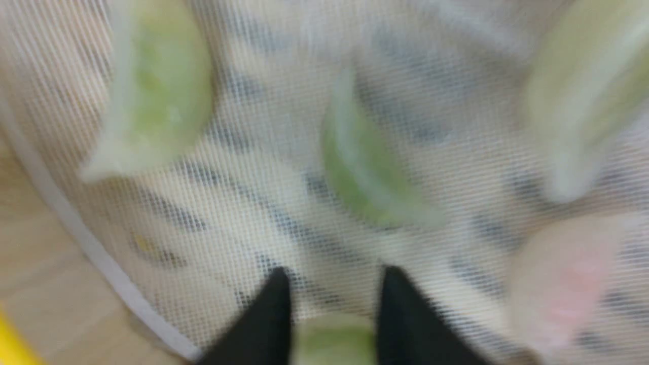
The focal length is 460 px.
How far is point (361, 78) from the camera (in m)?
0.124
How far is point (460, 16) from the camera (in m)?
0.118
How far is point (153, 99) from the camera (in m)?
0.111
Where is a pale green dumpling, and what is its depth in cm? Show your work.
Position in the image: (156, 118)
Edges: (111, 86), (211, 105)
Size in pixels = sqrt((211 - 111)^2 + (105 - 86)^2) = 102 px
Real size: about 2.5 cm
Depth = focal length * real size / size in pixels = 460 * 2.5 / 102 = 11.3 cm
